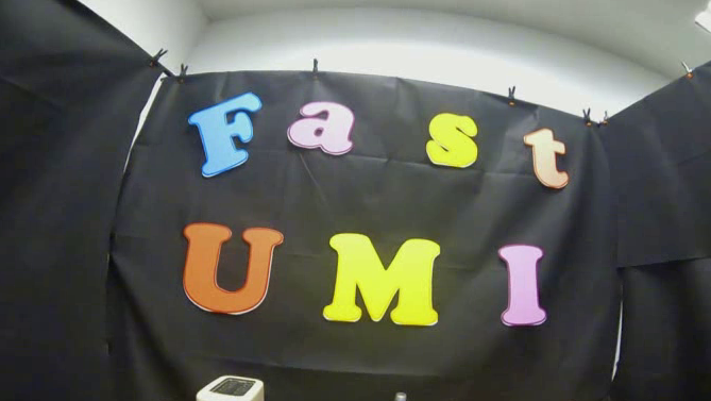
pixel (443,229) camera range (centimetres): 108.2
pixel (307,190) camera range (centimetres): 109.0
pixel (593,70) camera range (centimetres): 161.3
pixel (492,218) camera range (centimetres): 109.0
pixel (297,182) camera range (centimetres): 109.9
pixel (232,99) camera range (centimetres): 122.3
